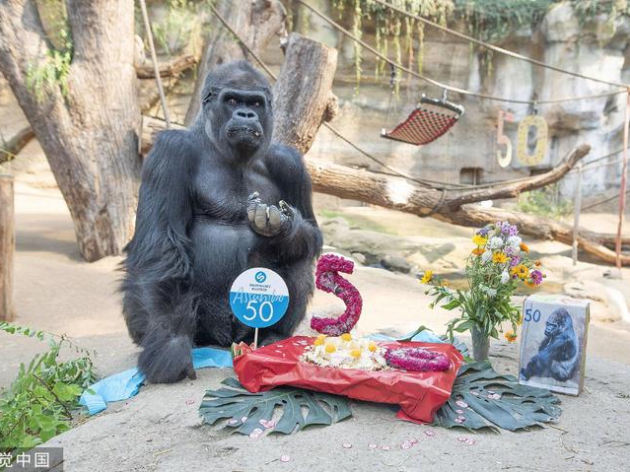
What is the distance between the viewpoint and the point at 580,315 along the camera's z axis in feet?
8.64

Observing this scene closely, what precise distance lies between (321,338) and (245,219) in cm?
80

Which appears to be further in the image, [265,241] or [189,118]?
[189,118]

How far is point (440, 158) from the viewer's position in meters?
15.0

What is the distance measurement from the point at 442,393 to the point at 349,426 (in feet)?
1.24

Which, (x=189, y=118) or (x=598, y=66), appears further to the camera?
(x=598, y=66)

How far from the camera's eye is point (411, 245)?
32.8 feet

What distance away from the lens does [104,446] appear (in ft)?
6.83

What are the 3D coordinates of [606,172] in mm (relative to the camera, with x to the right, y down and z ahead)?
(7097, -1535, 14169)

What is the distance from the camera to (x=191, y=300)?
2.88 meters

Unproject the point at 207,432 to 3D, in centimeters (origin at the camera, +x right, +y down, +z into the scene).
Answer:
(-41, 74, 218)

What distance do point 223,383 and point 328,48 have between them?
4105 millimetres

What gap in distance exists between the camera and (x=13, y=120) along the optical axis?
40.5 ft

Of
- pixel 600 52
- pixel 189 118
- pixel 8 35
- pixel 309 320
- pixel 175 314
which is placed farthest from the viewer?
pixel 600 52

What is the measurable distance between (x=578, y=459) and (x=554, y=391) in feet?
2.30

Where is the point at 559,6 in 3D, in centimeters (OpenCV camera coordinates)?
(572, -537, 1362)

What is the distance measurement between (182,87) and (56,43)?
640 cm

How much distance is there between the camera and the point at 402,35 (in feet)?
46.8

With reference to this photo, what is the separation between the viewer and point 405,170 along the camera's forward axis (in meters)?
15.0

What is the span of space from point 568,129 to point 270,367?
14.1 metres

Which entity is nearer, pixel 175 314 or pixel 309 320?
pixel 175 314

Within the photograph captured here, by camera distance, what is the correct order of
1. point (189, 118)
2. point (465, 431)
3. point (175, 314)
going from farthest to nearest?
point (189, 118), point (175, 314), point (465, 431)

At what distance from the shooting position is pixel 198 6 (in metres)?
11.5
